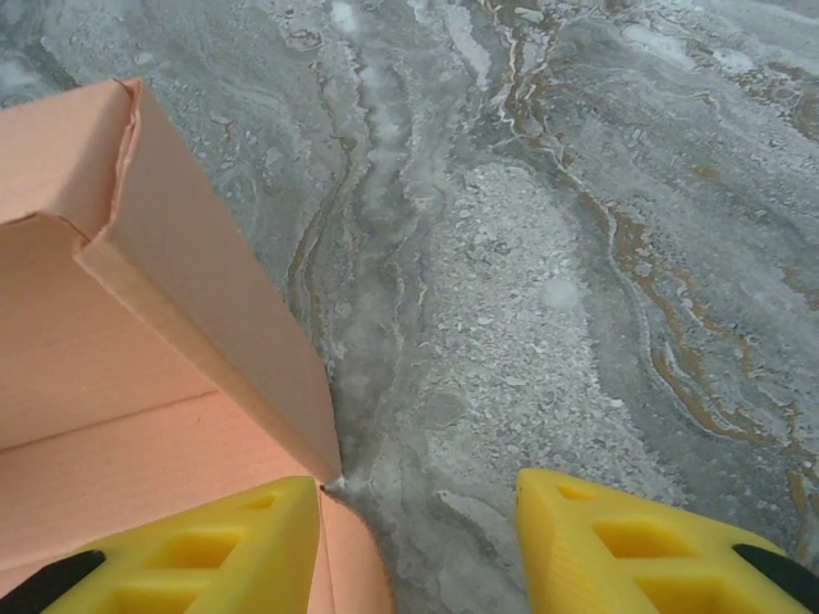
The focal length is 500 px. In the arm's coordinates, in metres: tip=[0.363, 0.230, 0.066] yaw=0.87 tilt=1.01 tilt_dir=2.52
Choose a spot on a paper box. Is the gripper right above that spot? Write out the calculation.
Paper box: pixel (163, 384)
Going straight down, the gripper lands at: (440, 534)
Offset right in the picture ≈ -0.081 m
Offset up in the picture ≈ 0.042 m
Picture right, in the arm's axes = (cos(yaw), sin(yaw)) = (cos(0.87), sin(0.87)) = (0.645, 0.764)
Picture up, in the arm's axes = (-sin(yaw), cos(yaw)) = (-0.764, 0.645)
Move = offset right × picture right + offset up × picture up = -0.081 × (0.645, 0.764) + 0.042 × (-0.764, 0.645) = (-0.084, -0.035) m
New position = tip + move = (0.363, 0.230) + (-0.084, -0.035) = (0.279, 0.195) m
Length of the move = √((-0.084)² + (-0.035)²) = 0.091 m
Lined up (within 0.02 m)? 0.091 ≥ 0.02, so no
